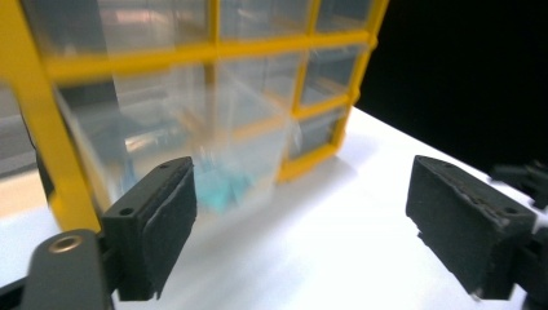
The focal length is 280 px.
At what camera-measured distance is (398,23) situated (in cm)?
102.2

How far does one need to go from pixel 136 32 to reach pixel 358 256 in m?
0.33

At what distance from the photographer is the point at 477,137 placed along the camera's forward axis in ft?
3.10

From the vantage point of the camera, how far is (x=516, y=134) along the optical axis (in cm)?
86.9

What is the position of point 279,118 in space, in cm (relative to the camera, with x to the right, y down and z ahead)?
(0.4, -2.6, 19.5)

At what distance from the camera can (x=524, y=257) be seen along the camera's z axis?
0.07 meters

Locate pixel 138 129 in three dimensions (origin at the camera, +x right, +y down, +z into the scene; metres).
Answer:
(-0.093, -0.018, 0.192)

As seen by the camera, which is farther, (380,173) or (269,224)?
(380,173)

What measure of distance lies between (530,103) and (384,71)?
467 millimetres

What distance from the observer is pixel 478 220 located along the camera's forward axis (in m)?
0.07

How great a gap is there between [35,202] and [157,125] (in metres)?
0.27

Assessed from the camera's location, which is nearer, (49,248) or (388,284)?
(49,248)

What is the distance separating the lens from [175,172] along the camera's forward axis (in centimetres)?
8.5

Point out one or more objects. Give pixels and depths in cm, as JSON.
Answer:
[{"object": "drawer", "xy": [194, 129], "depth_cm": 22.2}]

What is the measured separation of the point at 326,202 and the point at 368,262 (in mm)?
103

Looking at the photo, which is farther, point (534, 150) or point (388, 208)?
point (534, 150)

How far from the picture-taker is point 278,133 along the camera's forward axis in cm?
18.1

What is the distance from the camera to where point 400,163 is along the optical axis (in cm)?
51.9
